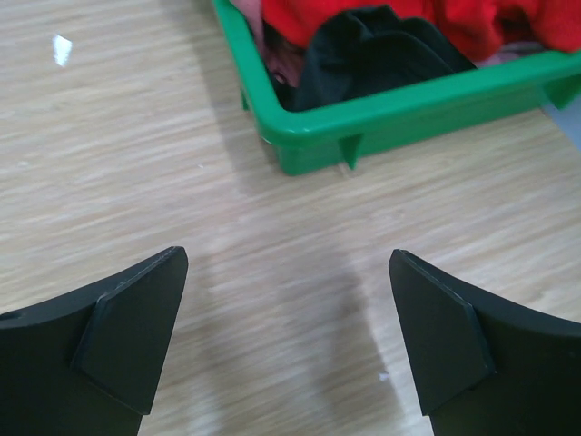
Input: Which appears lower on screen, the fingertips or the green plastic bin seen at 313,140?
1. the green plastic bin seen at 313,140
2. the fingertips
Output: 2. the fingertips
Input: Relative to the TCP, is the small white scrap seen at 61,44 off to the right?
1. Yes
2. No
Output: 2. No
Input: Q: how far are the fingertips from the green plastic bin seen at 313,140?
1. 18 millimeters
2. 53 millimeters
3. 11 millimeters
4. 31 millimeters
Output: 2. 53 millimeters
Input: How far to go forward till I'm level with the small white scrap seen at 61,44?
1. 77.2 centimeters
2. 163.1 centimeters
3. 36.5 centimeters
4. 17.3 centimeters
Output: 4. 17.3 centimeters
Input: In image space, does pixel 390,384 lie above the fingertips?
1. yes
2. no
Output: 2. no
